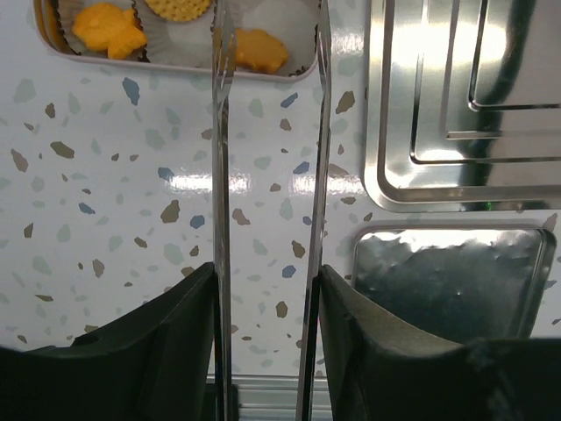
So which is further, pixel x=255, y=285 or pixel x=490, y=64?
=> Pixel x=255, y=285, I'd say.
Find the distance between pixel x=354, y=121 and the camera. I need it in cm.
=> 28.5 cm or so.
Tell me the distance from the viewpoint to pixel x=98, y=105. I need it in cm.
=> The camera is 28.4 cm from pixel x=98, y=105.
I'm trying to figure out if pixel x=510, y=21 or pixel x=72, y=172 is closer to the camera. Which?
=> I'd say pixel x=510, y=21.
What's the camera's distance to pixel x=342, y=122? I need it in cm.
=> Approximately 28.5 cm.
